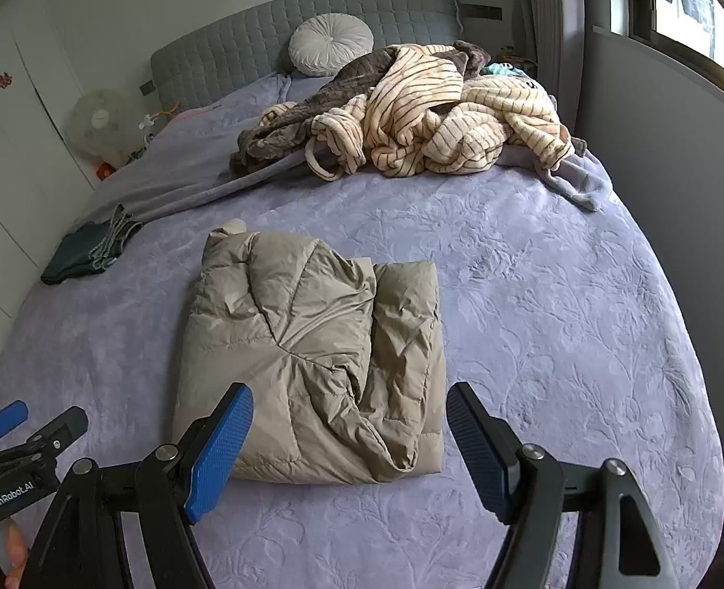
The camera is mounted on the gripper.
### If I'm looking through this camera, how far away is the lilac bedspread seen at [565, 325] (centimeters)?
About 36.5 centimeters.

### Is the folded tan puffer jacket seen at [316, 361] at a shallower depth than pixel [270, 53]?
Yes.

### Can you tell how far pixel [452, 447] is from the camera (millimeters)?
About 295 millimeters.

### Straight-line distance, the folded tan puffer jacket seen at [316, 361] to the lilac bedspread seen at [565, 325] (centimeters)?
About 32.1 centimeters.

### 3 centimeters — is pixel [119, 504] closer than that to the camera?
No.

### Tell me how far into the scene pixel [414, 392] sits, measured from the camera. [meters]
About 0.272 meters.

